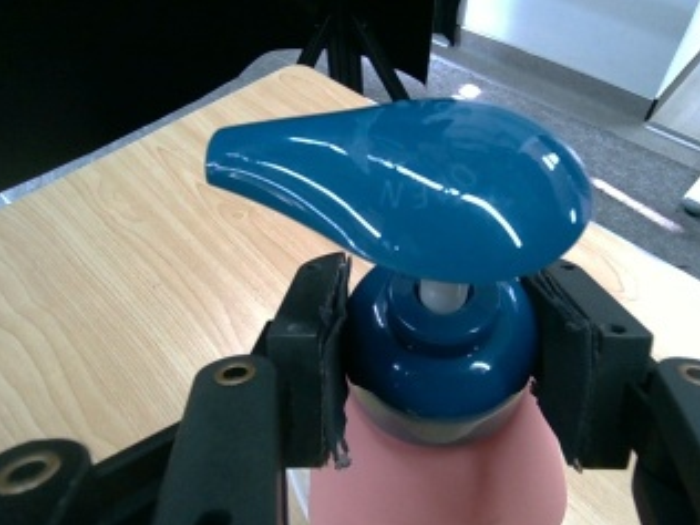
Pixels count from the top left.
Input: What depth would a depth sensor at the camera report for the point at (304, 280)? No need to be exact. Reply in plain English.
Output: Roughly 92 millimeters.
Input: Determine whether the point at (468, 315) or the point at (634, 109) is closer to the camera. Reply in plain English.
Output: Closer: the point at (468, 315)
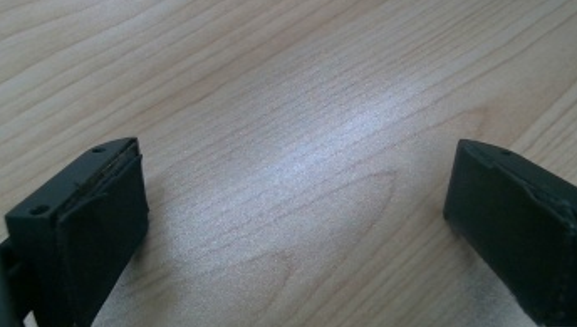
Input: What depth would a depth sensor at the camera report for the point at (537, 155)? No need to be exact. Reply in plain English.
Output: Roughly 115 millimeters.
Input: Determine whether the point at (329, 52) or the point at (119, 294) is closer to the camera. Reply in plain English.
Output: Closer: the point at (119, 294)
